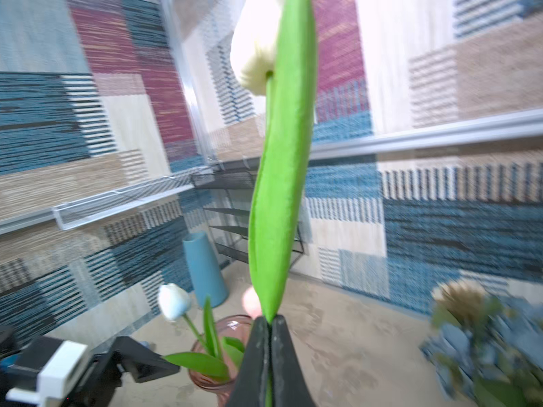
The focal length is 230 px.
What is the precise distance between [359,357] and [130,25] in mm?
1069

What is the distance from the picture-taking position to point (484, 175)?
16.04 inches

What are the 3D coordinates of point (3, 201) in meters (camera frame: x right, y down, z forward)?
(-0.653, -0.004, 0.550)

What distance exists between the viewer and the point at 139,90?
2.470ft

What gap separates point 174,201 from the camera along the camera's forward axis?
0.849 meters

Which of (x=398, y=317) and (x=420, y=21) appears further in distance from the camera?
(x=398, y=317)

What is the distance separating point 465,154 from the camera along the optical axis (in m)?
0.415

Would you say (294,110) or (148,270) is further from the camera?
(148,270)

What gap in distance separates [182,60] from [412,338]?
1.030 m

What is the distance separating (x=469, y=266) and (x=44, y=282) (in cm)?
102.2

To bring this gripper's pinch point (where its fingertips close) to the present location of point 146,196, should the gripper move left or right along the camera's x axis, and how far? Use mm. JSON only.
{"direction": "left", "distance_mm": 384}

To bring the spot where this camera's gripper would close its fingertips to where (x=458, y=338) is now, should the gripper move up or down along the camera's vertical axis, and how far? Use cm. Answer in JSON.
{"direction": "down", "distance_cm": 15.1}

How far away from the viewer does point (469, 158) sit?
16.28 inches

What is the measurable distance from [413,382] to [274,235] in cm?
49.0

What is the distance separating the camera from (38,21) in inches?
22.71

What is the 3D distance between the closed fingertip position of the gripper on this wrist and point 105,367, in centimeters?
30.2

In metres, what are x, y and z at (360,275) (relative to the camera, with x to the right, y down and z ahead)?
(0.247, 0.187, 0.642)

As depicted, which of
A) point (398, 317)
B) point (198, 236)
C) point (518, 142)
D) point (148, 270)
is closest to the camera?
point (518, 142)

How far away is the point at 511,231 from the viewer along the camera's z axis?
1.336ft

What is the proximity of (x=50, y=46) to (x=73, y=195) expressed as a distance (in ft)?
1.218

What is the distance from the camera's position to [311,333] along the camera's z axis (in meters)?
0.548

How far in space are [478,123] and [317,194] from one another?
36.8cm

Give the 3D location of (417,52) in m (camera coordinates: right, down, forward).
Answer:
(0.255, -0.246, 0.401)

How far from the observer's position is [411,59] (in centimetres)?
41.0

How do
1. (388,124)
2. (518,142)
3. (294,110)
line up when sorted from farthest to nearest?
(388,124) → (518,142) → (294,110)

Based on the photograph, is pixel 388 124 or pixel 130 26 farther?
pixel 130 26

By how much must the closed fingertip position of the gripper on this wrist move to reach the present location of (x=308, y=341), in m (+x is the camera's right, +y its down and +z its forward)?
(0.085, 0.245, 0.433)
